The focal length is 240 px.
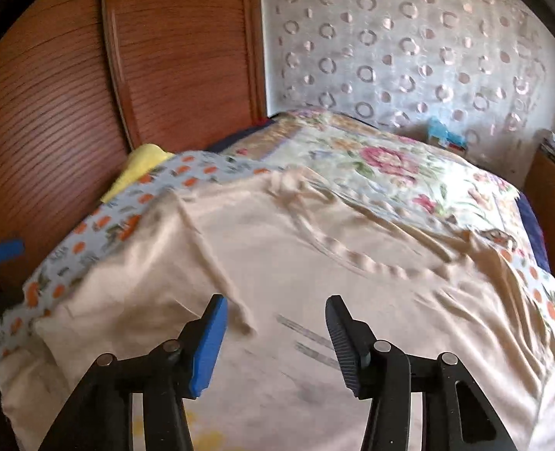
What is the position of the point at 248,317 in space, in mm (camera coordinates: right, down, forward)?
(-21, 65, 160)

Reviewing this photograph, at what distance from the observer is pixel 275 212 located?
23.7 cm

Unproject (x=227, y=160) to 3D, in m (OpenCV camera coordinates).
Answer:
(-0.074, -0.097, 0.343)

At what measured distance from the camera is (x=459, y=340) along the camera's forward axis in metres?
0.13

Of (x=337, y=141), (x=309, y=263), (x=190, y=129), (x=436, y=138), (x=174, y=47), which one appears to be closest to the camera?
(x=309, y=263)

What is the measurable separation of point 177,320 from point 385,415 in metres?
0.15

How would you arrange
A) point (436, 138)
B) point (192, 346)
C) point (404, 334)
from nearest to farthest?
1. point (192, 346)
2. point (404, 334)
3. point (436, 138)

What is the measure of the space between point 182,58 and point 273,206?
78.7cm

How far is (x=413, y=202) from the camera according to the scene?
2.203ft

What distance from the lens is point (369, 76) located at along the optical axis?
4.799 feet

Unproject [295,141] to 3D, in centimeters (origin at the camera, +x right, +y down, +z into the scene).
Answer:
(7.4, -34.9, 94.9)

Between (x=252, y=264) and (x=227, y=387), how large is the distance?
100 millimetres

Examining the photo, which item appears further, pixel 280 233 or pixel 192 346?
pixel 280 233

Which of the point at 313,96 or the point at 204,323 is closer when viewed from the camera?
the point at 204,323

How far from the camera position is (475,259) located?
180mm

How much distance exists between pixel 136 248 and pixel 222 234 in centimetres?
9.2

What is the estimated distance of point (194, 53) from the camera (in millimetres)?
685

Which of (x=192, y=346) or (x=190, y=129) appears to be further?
(x=190, y=129)

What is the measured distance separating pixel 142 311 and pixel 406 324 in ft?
0.67

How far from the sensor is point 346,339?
80 mm

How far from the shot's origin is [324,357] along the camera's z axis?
135 mm

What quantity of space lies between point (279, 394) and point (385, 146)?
43.25 inches

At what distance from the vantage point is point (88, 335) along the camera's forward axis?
137 millimetres
